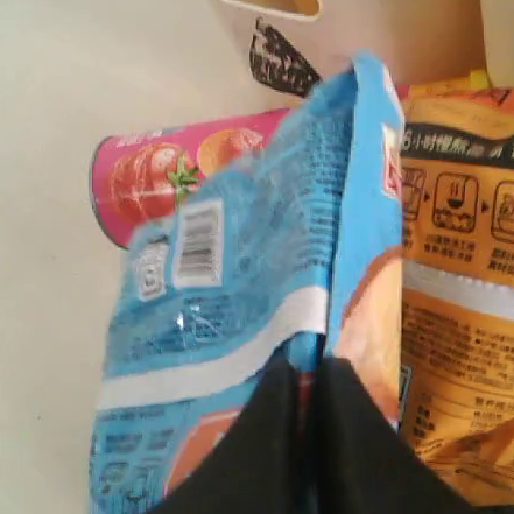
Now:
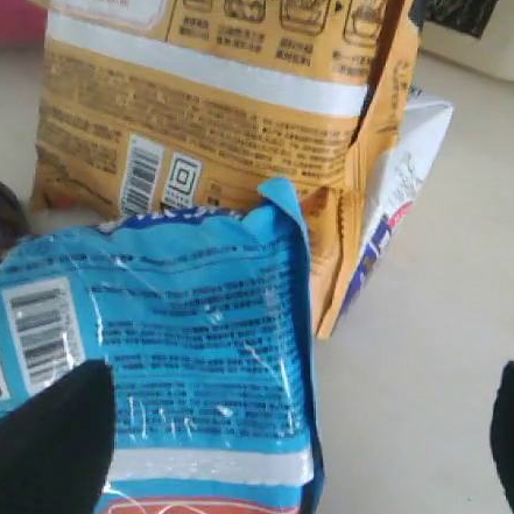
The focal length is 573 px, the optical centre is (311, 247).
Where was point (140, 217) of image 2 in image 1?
hidden
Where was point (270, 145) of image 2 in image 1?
[484, 356]
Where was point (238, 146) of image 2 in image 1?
[449, 355]
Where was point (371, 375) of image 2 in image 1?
out of view
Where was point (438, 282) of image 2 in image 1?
out of view
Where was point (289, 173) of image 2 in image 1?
[505, 387]
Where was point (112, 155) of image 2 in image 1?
hidden
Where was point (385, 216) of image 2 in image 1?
out of view
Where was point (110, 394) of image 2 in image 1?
on the gripper
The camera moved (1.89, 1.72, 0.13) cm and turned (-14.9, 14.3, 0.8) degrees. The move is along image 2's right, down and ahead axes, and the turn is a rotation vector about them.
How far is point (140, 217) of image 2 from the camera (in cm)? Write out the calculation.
Same point in image 1: hidden, so can't triangulate
Depth ≈ 17.2 cm
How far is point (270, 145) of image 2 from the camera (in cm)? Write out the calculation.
Same point in image 1: (484, 356)
Lens distortion: small
Corrected for the turn = (484, 356) rotated by (14.9, -14.3, -0.8) degrees = (334, 202)
Disparity in x = 334 - 270 = 64 px
Pixels from centre = 334 - 311 = 23 px
Depth = (focal length · move right - pixels from centre · move ahead) / disparity = (573 · 1.89 - 23 · 0.13) / 64 = (1082.97 - 2.99) / 64 = 1079.98 / 64 = 16.9 cm
